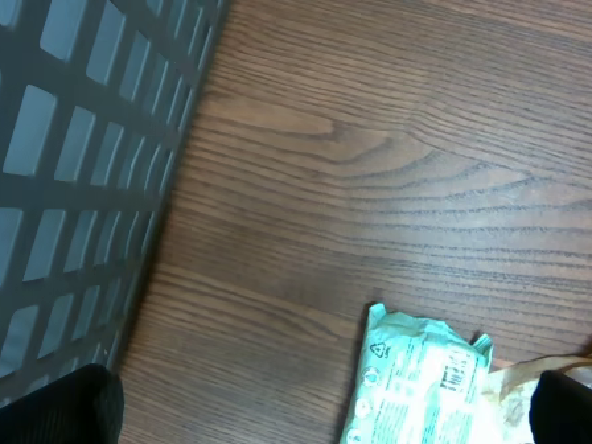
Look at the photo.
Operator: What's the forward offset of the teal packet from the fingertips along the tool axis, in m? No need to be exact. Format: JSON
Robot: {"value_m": 0.13}
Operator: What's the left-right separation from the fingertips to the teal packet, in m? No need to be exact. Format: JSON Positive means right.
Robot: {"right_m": 0.06}
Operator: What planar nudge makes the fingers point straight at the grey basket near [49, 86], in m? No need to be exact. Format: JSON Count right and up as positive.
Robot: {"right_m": -0.08, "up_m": 0.06}
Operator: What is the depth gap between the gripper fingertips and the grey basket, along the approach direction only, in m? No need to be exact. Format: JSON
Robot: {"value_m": 0.07}
